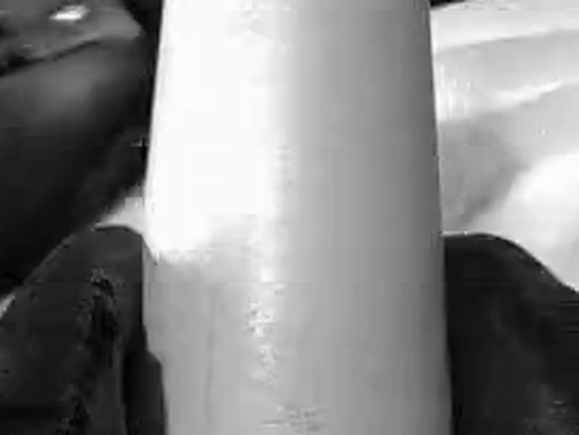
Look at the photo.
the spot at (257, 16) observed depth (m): 0.100
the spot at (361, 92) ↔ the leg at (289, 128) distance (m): 0.010
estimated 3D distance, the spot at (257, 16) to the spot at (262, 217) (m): 0.026
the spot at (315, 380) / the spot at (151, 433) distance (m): 0.019
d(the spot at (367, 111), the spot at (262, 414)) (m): 0.036
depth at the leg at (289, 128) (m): 0.094
